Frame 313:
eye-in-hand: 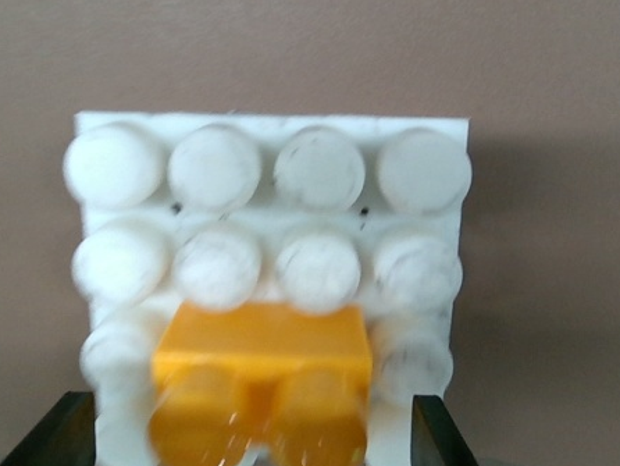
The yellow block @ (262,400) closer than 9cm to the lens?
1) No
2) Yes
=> 1)
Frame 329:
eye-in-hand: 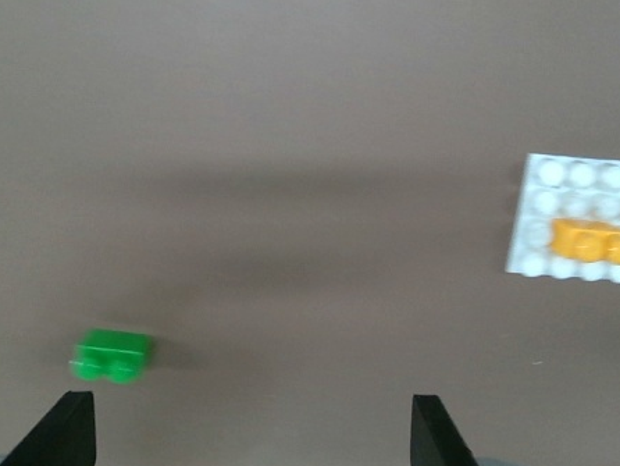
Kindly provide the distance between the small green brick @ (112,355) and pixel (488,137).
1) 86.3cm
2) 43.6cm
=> 2)
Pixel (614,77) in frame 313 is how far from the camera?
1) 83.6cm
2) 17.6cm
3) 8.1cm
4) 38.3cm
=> 2)
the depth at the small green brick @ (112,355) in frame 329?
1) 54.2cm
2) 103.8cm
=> 1)
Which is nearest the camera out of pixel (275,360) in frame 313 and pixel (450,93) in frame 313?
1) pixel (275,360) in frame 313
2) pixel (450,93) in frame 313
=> 1)
